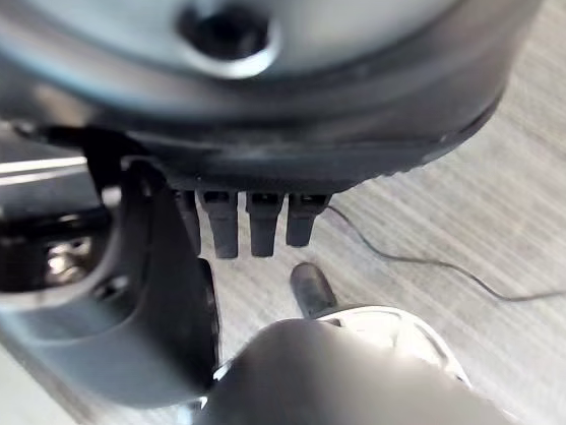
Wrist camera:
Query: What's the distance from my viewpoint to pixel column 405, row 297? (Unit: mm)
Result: ~608 mm
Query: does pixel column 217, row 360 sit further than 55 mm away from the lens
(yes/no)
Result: Yes
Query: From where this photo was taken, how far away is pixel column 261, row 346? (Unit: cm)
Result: ~7.0 cm
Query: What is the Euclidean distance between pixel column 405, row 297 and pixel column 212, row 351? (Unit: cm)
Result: ~60.7 cm
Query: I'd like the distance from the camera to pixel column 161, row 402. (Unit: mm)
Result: ~73 mm
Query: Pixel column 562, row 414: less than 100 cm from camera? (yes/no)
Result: Yes
